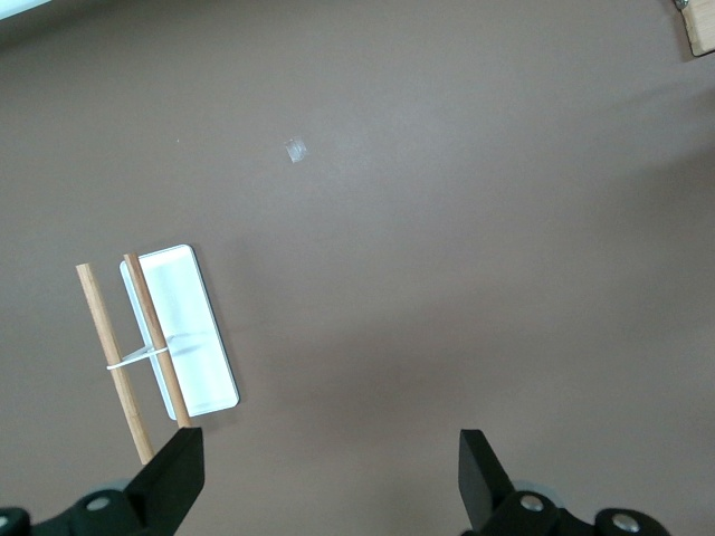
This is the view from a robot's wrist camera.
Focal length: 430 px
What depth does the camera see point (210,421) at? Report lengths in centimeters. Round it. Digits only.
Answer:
63
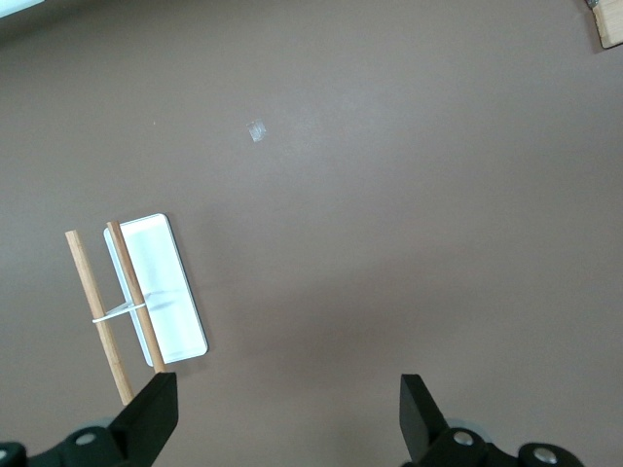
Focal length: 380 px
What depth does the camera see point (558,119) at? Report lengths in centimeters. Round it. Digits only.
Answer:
55
